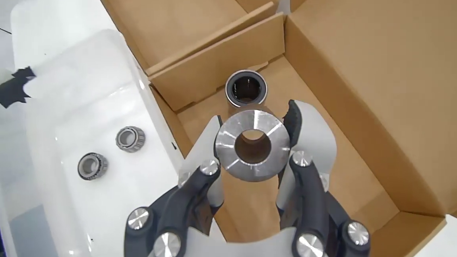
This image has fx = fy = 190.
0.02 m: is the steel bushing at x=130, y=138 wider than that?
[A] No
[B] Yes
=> B
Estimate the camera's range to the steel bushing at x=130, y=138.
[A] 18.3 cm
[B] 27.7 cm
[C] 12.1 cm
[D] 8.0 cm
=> B
